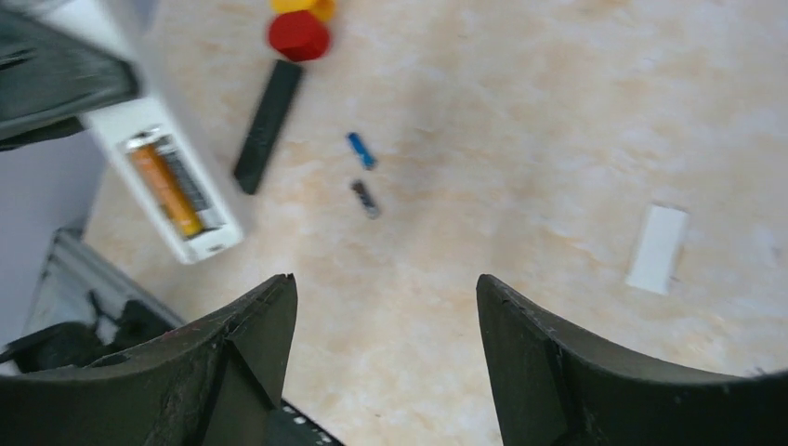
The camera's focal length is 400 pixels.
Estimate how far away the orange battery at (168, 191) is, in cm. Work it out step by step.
Physical size ~ 4.4 cm
Endpoints: (140, 147), (195, 234)
Size in pixels = sqrt((195 - 140)**2 + (234 - 147)**2) = 103 px
Distance from the camera = focal length * physical size / size in pixels = 400 * 4.4 / 103 = 17.1 cm
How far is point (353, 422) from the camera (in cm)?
38.4
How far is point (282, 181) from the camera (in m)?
0.44
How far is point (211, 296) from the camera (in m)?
0.47
